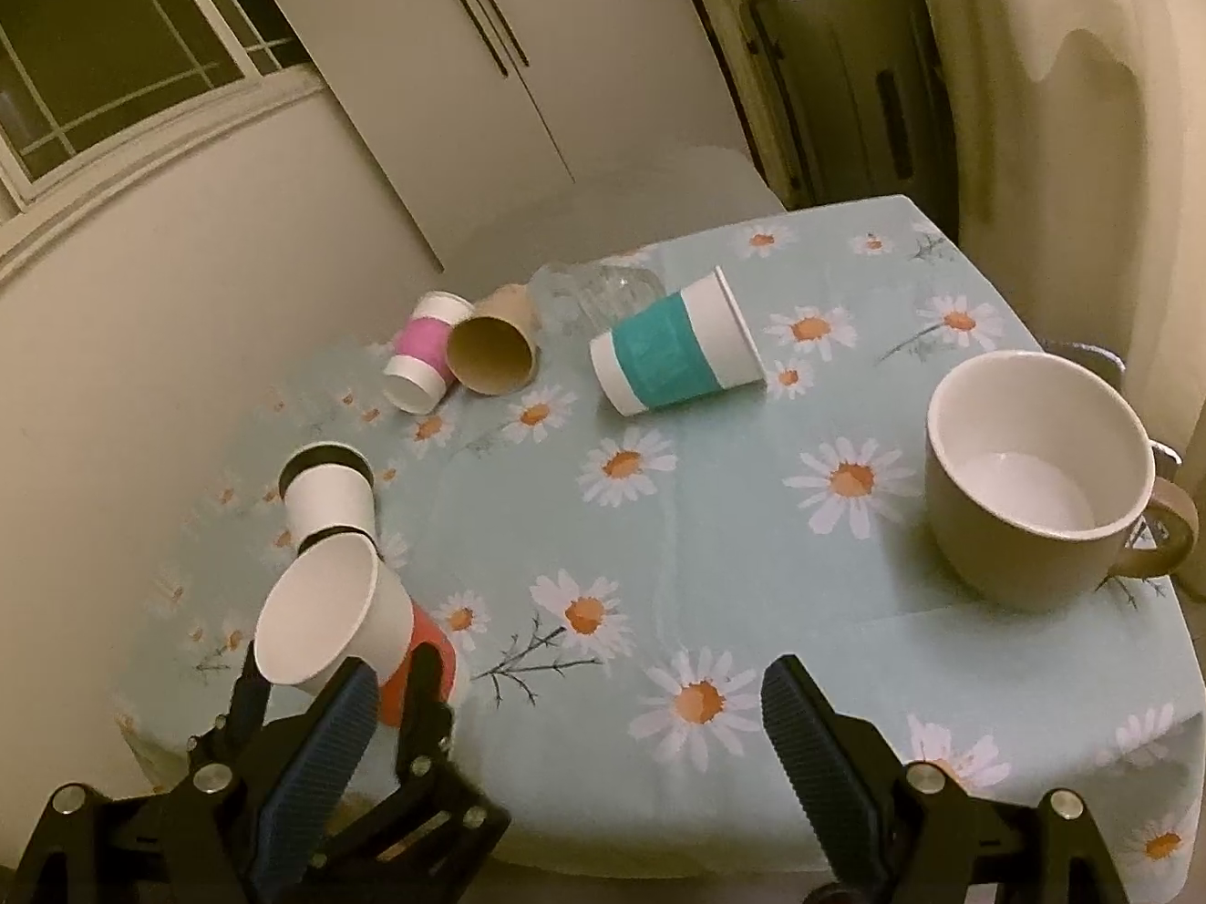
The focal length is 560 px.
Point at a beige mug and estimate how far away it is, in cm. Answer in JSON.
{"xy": [1040, 463], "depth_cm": 18.4}
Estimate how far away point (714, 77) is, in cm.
107.1
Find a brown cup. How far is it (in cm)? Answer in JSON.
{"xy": [493, 348], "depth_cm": 43.0}
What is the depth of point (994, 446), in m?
0.196
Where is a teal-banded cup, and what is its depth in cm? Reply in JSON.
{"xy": [686, 348], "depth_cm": 29.2}
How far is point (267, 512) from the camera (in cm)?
49.5
